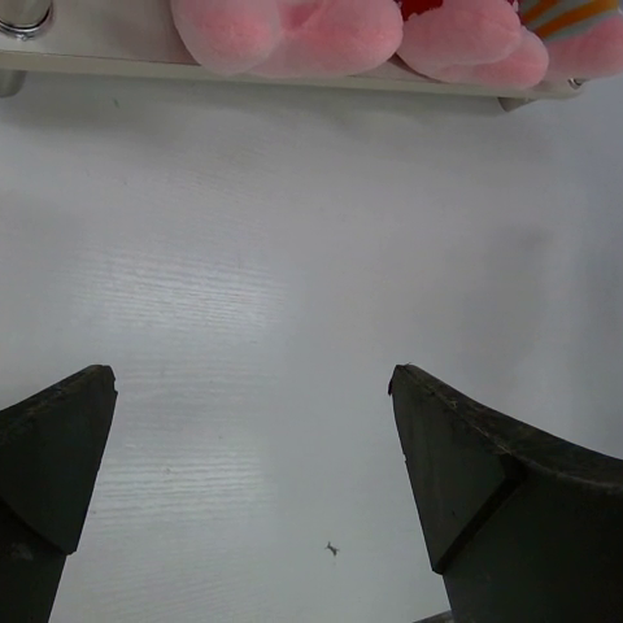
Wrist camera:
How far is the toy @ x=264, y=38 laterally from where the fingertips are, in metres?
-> 0.003 m to the right
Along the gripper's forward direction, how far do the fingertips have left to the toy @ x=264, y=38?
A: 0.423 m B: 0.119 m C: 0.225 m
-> B
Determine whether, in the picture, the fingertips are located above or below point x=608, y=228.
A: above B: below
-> B
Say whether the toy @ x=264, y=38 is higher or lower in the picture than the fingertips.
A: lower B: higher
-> B
